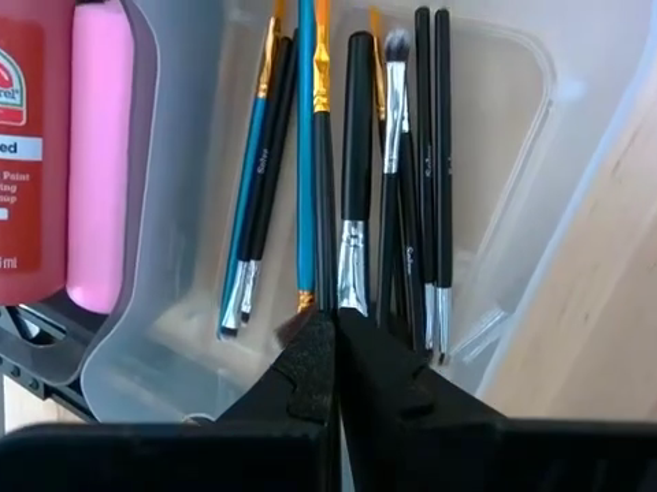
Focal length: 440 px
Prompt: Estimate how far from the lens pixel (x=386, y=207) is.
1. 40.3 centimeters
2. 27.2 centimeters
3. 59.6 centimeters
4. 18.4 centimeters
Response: 4. 18.4 centimeters

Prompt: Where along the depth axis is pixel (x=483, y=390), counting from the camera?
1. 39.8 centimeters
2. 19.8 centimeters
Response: 2. 19.8 centimeters

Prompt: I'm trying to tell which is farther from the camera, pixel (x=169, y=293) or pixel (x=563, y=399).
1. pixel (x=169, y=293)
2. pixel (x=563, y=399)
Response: 1. pixel (x=169, y=293)

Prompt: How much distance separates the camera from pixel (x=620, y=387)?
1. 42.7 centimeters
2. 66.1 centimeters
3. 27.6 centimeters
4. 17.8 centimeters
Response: 4. 17.8 centimeters

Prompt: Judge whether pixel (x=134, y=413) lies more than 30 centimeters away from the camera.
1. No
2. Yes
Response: 1. No

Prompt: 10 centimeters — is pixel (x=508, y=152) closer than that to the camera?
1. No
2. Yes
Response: 1. No

